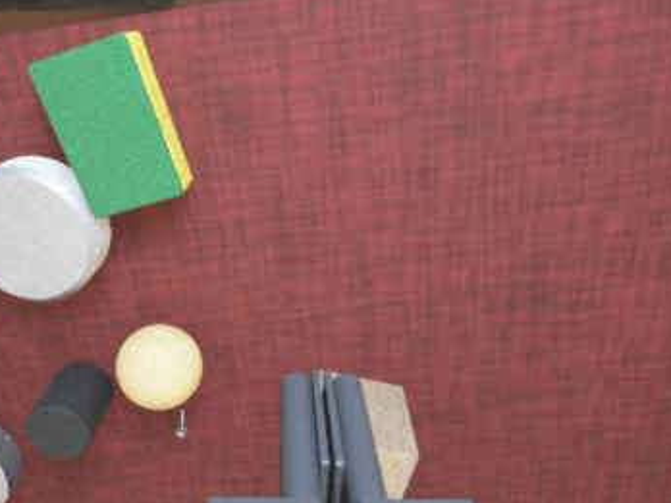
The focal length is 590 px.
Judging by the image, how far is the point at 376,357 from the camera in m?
0.41

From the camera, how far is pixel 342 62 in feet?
1.13

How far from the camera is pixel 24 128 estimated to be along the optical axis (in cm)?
34.8

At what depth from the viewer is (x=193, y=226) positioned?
37.4cm

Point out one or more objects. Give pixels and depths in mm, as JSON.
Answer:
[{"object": "can", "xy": [31, 230], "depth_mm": 334}, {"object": "cylinder", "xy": [70, 411], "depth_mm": 356}, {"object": "ball", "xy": [159, 367], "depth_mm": 351}, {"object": "sponge", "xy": [112, 124], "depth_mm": 318}]

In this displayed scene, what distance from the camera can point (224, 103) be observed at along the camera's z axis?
0.35 m

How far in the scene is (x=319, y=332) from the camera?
15.94 inches

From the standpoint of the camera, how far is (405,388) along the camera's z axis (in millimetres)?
424

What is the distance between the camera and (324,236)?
14.96 inches
